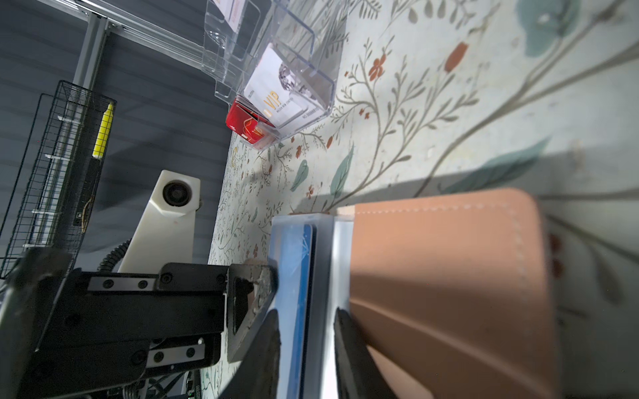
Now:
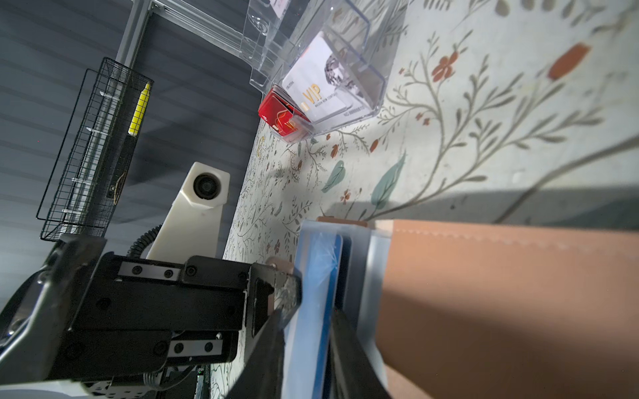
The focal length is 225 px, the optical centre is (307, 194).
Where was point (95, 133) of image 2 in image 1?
[55, 159]
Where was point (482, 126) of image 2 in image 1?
[405, 114]
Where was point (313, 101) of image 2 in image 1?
[274, 107]
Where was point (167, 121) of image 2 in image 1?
[135, 141]
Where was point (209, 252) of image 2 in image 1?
[184, 259]
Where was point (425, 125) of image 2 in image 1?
[366, 119]
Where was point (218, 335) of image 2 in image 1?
[200, 340]
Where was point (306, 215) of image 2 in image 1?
[278, 215]
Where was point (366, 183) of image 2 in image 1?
[325, 177]
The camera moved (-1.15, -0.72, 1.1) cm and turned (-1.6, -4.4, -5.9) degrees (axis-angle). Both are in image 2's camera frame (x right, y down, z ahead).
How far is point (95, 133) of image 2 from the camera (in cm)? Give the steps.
In image 1: (55, 159)
Lens distortion: small
Corrected for the turn = (55, 159) rotated by (1.6, 4.4, 5.9) degrees = (94, 132)
Parallax in x = 94 - 95 = -1 px, too small to triangulate
Estimated depth ≈ 56.5 cm
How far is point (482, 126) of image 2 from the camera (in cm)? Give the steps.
In image 1: (405, 114)
Lens distortion: small
Corrected for the turn = (405, 114) rotated by (1.6, 4.4, 5.9) degrees = (436, 116)
Parallax in x = 436 - 482 = -46 px
Pixels from centre = 436 - 307 = 129 px
Depth = (focal length * move right - pixels from centre * move ahead) / parallax = (225 * (-1.15) - 129 * 1.1) / (-46) = (-258.75 - 141.9) / (-46) = -400.65 / (-46) = 8.7 cm
